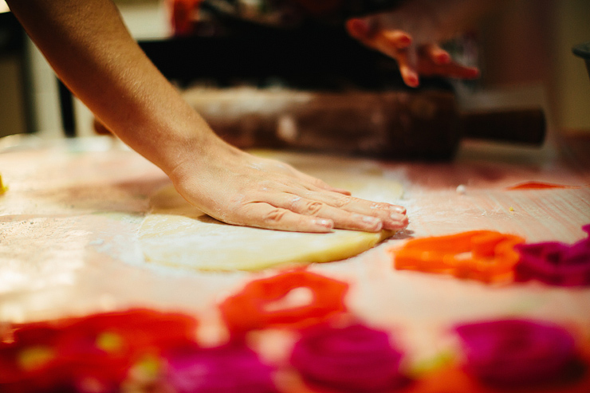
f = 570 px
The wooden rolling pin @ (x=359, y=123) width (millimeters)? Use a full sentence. The width of the wooden rolling pin @ (x=359, y=123) is 60 millimeters.
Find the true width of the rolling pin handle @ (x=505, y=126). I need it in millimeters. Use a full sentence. The physical width of the rolling pin handle @ (x=505, y=126) comes out to 33 millimeters.
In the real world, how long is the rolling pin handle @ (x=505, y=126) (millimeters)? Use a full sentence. Tip to tip, the rolling pin handle @ (x=505, y=126) measures about 90 millimeters.
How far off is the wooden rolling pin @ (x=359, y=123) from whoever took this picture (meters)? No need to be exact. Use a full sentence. The depth of the wooden rolling pin @ (x=359, y=123) is 0.57 meters.
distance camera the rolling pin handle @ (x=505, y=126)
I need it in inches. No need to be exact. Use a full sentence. The rolling pin handle @ (x=505, y=126) sits 23 inches from the camera.
